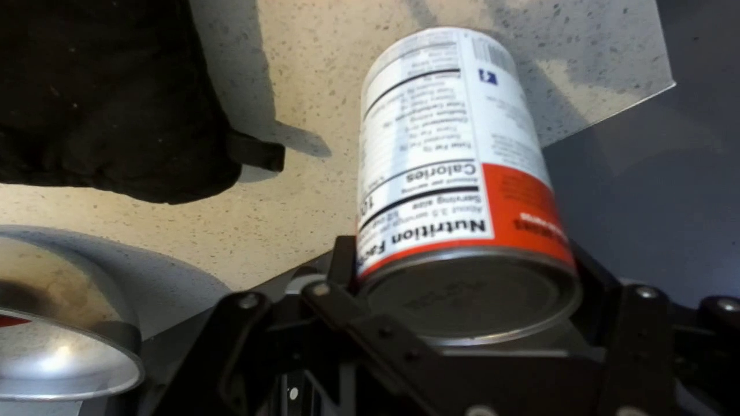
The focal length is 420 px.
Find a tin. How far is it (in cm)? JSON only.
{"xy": [427, 144], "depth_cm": 13.9}
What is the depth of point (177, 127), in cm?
18.1
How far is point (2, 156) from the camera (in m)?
0.191
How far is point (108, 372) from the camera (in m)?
0.351
